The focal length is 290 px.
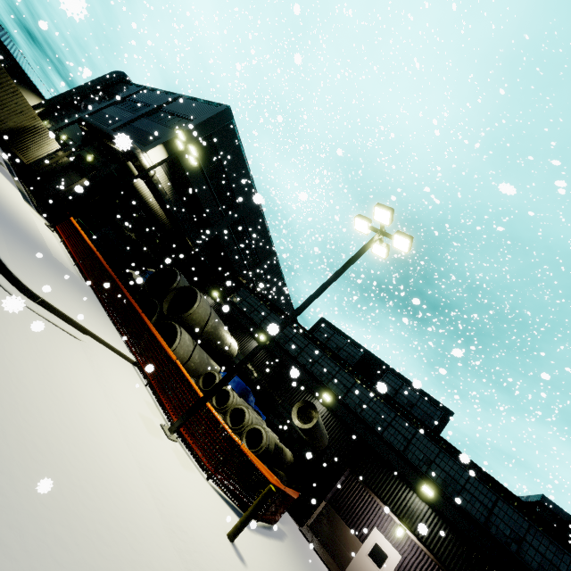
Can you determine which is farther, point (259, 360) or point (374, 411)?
point (259, 360)

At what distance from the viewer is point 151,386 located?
9398mm

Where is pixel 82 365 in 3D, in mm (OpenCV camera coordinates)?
(-4902, 1928, 6895)

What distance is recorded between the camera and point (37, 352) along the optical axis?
220 inches

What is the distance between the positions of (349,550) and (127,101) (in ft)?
136

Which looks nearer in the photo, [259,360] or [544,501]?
[259,360]

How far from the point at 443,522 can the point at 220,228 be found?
83.0 ft

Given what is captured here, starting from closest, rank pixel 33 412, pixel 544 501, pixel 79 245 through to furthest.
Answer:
pixel 33 412, pixel 79 245, pixel 544 501

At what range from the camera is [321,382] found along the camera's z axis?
56.9ft

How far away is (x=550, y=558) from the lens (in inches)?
448

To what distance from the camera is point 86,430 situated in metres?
5.02

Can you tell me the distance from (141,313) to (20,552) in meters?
9.51

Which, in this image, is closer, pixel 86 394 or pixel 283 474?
pixel 86 394

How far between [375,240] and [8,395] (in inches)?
414

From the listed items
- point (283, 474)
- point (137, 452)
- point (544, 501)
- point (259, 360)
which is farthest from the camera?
point (544, 501)

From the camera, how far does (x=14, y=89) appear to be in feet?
47.3

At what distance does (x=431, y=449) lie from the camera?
47.1 ft

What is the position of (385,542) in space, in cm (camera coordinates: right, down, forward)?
(491, 1255, 1397)

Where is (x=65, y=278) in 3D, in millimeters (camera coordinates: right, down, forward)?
(-7727, -235, 10031)

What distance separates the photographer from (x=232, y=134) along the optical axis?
23.7 m

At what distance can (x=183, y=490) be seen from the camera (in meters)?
6.18

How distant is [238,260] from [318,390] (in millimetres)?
18217

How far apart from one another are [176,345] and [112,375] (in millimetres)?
4680
